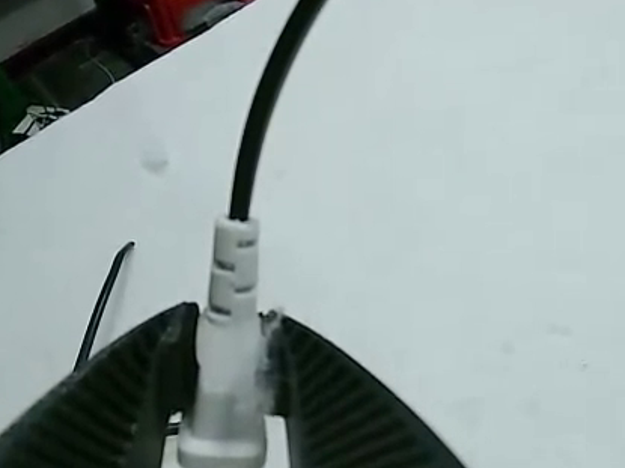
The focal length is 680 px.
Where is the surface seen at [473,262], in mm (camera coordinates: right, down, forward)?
(72, 13, 318)

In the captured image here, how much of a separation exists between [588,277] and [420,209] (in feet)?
0.266

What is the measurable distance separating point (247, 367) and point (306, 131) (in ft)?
0.955

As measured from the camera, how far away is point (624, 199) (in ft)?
1.048

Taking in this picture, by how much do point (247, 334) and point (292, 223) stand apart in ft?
0.776

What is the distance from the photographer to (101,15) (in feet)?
4.293

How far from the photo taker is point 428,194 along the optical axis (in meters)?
0.349

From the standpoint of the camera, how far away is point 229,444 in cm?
12.4

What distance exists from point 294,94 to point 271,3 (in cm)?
10.9

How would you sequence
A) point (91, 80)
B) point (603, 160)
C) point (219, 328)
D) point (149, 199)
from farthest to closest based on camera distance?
point (91, 80)
point (149, 199)
point (603, 160)
point (219, 328)

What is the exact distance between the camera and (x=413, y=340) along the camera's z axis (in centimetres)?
30.1

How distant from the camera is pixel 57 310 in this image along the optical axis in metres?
0.363

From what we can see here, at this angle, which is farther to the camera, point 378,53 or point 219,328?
point 378,53

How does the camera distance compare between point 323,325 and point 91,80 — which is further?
point 91,80

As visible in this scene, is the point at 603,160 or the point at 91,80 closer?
the point at 603,160

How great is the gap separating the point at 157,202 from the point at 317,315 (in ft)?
0.432

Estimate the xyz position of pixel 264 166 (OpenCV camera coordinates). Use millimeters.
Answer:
(-28, -39, 393)

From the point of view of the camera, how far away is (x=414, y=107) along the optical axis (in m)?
0.392

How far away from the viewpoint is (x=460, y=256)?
0.322 meters

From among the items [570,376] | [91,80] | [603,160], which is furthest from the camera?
[91,80]

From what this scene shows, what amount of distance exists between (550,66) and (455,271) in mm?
141

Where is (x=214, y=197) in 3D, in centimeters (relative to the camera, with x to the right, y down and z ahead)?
(-5.6, -2.1, 38.5)

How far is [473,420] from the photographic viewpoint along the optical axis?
27.4 centimetres
